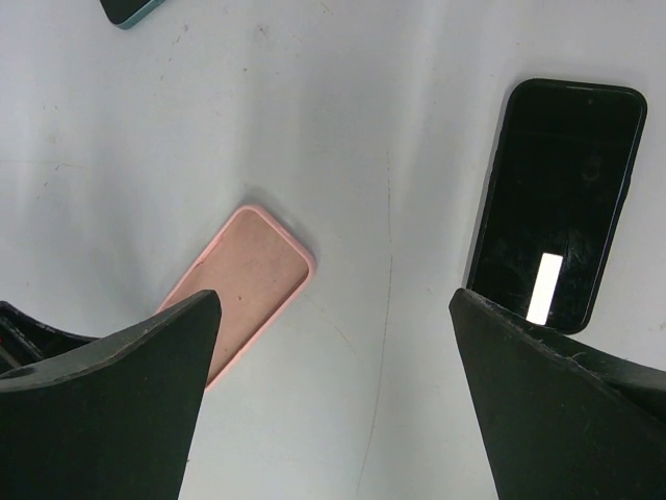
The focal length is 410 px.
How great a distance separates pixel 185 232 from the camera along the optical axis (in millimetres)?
330

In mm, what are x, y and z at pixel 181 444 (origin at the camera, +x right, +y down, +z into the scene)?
(-44, 54, 114)

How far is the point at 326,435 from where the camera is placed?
317 mm

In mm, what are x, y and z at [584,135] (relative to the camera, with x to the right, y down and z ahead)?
(147, -69, 239)

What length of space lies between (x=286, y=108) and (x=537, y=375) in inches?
10.17

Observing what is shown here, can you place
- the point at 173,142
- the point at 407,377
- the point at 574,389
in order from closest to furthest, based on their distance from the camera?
the point at 574,389, the point at 407,377, the point at 173,142

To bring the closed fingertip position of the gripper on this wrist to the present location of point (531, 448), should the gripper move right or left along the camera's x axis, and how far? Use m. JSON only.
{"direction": "right", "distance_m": 0.044}

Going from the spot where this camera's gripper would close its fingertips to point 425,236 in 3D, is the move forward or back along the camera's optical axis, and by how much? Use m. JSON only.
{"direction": "forward", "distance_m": 0.130}

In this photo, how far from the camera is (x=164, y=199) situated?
0.332 m

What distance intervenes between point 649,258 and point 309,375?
0.241m

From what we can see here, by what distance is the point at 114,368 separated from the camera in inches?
3.19

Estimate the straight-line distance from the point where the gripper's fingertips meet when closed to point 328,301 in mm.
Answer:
155

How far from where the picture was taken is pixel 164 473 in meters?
0.103

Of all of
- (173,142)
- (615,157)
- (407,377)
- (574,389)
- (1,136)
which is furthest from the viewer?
(1,136)

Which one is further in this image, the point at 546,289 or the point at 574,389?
the point at 546,289

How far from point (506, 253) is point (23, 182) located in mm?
418

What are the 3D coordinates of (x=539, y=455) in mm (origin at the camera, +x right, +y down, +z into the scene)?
(43, 43, 85)

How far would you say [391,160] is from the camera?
279 millimetres

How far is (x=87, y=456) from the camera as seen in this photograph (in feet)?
0.237

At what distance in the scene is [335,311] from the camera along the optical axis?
0.303 meters

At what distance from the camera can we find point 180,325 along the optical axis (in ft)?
0.373

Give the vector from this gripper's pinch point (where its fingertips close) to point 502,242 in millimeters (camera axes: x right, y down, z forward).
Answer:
(106, -24, 109)

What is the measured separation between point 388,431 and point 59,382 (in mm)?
274

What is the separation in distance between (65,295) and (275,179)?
9.38 inches

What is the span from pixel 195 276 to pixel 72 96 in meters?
0.188

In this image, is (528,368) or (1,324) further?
(1,324)
